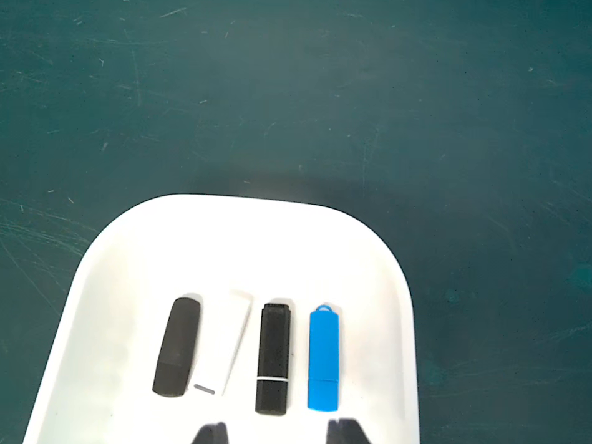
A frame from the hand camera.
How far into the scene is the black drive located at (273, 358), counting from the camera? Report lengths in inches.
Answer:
approx. 9.8 in
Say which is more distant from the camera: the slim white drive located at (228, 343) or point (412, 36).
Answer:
point (412, 36)
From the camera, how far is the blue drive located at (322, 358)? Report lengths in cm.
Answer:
approx. 25.2 cm
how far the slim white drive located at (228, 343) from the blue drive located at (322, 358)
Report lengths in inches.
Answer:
approx. 2.3 in
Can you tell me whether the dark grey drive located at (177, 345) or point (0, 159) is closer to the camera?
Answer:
the dark grey drive located at (177, 345)
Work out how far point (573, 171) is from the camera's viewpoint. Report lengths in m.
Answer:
approx. 0.325 m
